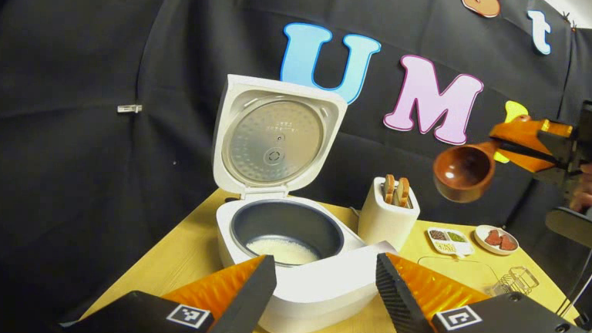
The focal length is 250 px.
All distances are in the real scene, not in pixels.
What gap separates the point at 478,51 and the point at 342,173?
75.1 centimetres

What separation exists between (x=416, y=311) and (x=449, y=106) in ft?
2.854

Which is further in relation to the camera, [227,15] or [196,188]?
[196,188]

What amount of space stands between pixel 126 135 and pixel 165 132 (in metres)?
0.154

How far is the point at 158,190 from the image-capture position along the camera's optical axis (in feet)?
2.811

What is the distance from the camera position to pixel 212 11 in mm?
655

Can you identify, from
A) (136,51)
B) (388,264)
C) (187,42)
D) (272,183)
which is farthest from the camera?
(187,42)

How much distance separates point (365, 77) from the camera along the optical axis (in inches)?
28.47

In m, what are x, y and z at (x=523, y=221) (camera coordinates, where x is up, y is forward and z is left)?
(-0.311, 0.698, -0.966)

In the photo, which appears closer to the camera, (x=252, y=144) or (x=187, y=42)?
(x=252, y=144)

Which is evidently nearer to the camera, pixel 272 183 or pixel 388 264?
pixel 388 264

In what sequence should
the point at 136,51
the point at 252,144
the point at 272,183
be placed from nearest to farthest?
the point at 252,144
the point at 272,183
the point at 136,51

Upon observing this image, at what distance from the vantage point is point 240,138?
0.398 meters

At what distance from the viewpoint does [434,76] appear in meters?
0.696

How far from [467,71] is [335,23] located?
51.9cm

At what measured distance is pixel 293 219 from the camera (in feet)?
1.649

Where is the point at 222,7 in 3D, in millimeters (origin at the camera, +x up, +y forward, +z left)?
(605, 651, 275)

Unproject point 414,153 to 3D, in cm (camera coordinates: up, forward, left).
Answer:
(4.5, 79.8, -41.7)

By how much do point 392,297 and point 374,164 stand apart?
0.758 metres

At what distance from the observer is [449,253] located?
0.586 metres

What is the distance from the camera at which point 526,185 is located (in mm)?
804

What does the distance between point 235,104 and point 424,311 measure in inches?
13.98

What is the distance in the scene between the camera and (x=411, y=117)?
756 millimetres
